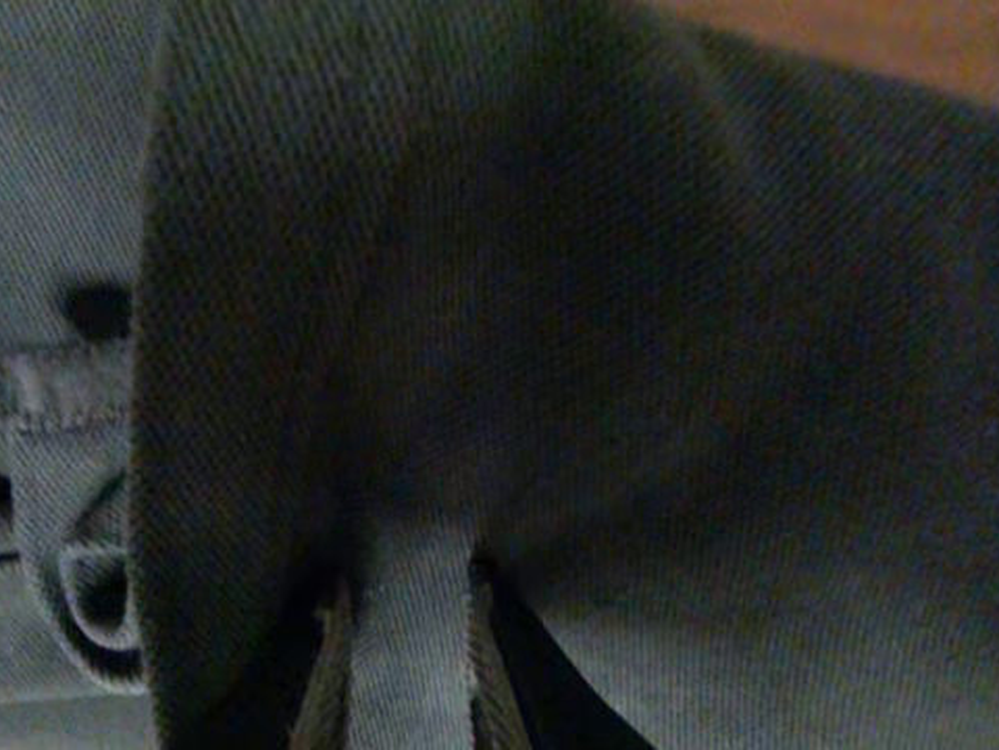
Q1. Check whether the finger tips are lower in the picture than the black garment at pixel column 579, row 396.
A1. Yes.

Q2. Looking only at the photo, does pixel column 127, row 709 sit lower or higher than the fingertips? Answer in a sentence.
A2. Pixel column 127, row 709 is lower in the photo.

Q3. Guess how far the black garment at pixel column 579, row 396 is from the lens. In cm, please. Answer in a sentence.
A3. It's about 9.5 centimeters away.

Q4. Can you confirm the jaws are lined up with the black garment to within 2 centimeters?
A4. No

